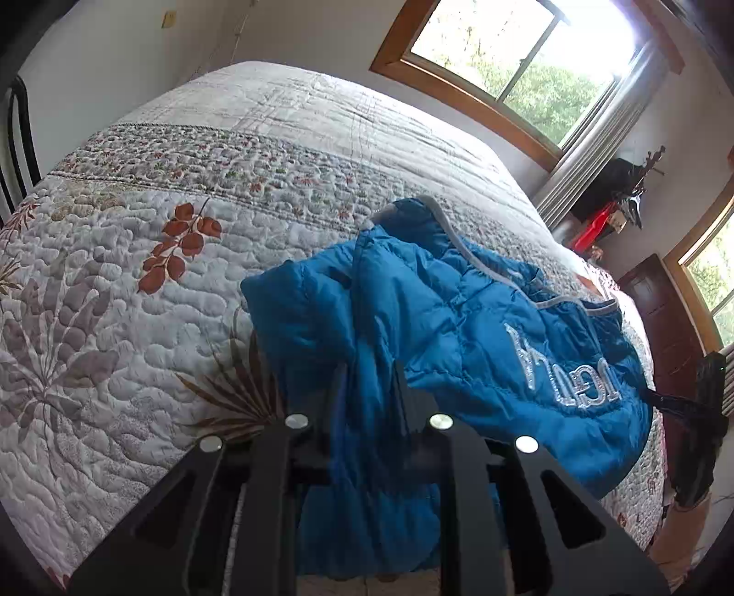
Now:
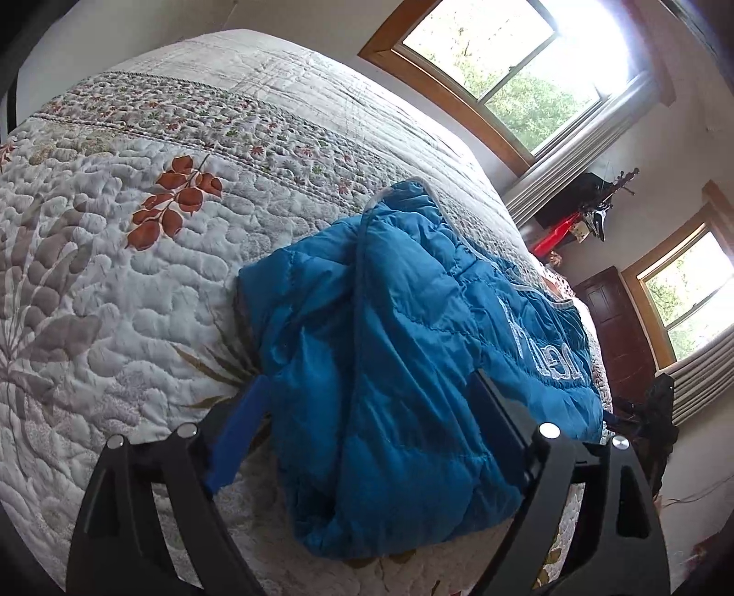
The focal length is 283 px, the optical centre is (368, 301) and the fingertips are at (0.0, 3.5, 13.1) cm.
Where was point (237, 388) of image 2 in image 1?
[232, 411]
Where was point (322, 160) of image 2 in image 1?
[321, 187]
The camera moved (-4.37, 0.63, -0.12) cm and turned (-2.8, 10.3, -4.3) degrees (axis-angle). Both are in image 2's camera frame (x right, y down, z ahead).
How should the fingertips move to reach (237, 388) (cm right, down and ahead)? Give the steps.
Match in image 1: (232, 411)
Lens distortion: too large to triangulate
Depth by eye ≈ 13.5 cm
Right of the camera ≈ -7.0 cm
Down from the camera ≈ 4.7 cm
Offset = (right, down, depth) - fingertips = (-7.0, 4.7, 13.5) - (0.0, 3.5, 13.1) = (-7.0, 1.2, 0.4) cm
Between the fingers? no
